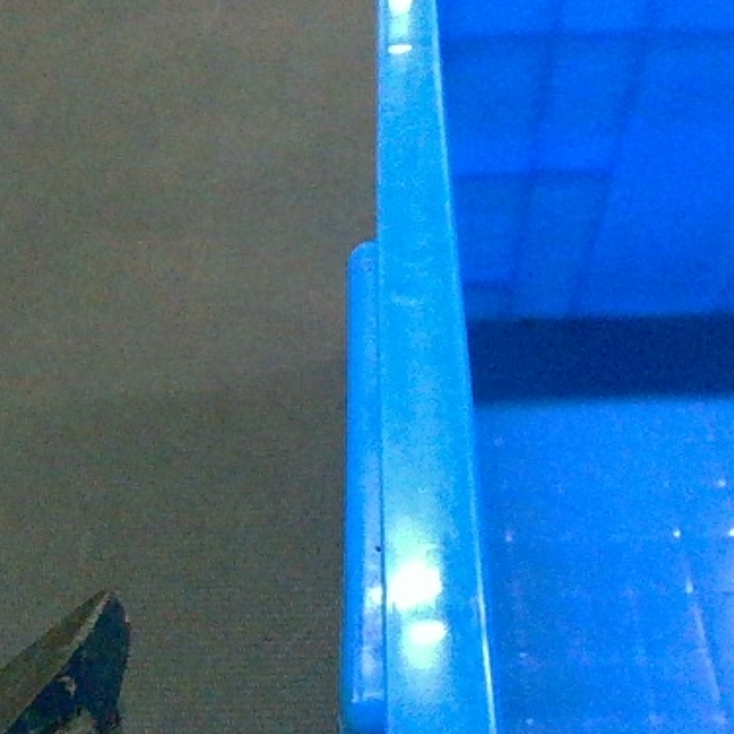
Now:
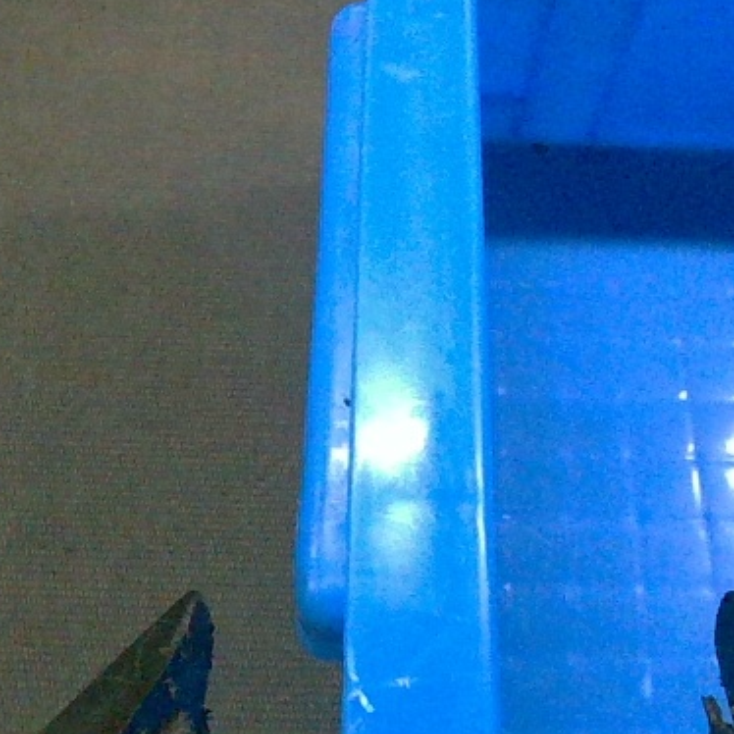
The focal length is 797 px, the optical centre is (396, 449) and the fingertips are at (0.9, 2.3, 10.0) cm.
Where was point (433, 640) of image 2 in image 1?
[453, 726]
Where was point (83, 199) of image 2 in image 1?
[131, 387]
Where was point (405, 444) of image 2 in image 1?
[423, 579]
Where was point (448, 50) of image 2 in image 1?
[439, 282]
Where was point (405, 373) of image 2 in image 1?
[420, 525]
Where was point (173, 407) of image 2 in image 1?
[213, 568]
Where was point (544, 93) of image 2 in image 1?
[527, 279]
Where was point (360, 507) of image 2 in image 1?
[392, 626]
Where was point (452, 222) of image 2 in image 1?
[449, 411]
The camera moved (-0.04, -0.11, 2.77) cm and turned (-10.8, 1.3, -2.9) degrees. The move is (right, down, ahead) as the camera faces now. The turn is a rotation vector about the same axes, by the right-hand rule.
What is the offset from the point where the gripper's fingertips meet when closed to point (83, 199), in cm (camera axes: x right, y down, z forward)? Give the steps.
Same point in image 1: (131, 387)
Lens distortion: small
Without the rotation = (131, 387) rotated by (10.8, -1.3, 2.9) degrees = (109, 216)
Shift in x = 109 − 83 = 26 px
Pixels from centre = 109 − 396 = -287 px
Depth = (focal length × move right − pixels from centre × move ahead) ÷ shift = (797 × (-0.04) − (-287) × 2.77) ÷ 26 = (-31.88 − (-794.99)) ÷ 26 = 763.11 ÷ 26 = 29.4 cm
Right of the camera = (x − centre x) × depth ÷ focal length = (83 − 396) × 29.4 ÷ 797 = -11.5 cm
Down from the camera = (y − centre y) × depth ÷ focal length = (199 − 449) × 29.4 ÷ 797 = -9.2 cm
Offset = (right, down, depth) − fingertips = (-11.5, -9.2, 29.4) − (0.9, 2.3, 10.0) = (-12.4, -11.5, 19.4) cm
Between the fingers? no
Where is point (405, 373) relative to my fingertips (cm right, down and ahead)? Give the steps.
Same point in image 1: (420, 525)
Lens distortion: small, but the shift is too small to rely on once the turn is undone
Depth by eye ≈ 8.5 cm
Right of the camera = (x − centre x) × depth ÷ focal length = (405 − 396) × 8.5 ÷ 797 = 0.1 cm
Down from the camera = (y − centre y) × depth ÷ focal length = (373 − 449) × 8.5 ÷ 797 = -0.8 cm
Offset = (right, down, depth) − fingertips = (0.1, -0.8, 8.5) − (0.9, 2.3, 10.0) = (-0.8, -3.1, -1.5) cm
Between the fingers? no
